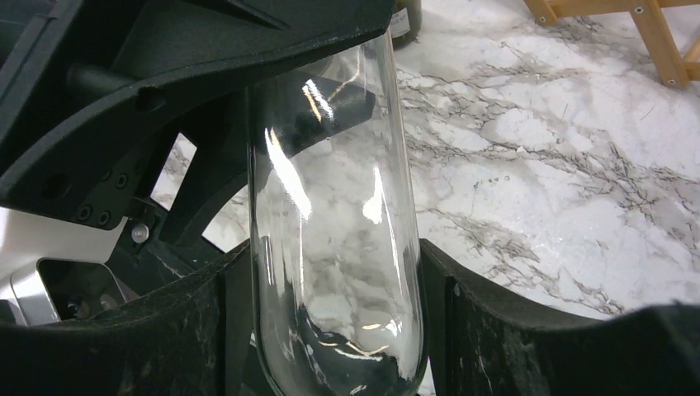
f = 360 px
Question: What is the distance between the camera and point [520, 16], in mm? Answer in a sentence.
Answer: The estimated depth of point [520, 16] from the camera is 436 millimetres.

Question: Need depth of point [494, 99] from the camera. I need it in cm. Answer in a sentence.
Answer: Seen from the camera, point [494, 99] lies at a depth of 43.3 centimetres.

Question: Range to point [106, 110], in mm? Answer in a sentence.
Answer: Point [106, 110] lies at roughly 91 millimetres from the camera.

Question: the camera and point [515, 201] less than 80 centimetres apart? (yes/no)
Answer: Yes.

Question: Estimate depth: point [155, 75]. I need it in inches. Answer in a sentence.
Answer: The z-distance from the camera to point [155, 75] is 3.8 inches.

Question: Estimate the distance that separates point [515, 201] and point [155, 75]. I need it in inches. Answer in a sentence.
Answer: The straight-line distance between point [515, 201] and point [155, 75] is 15.9 inches.

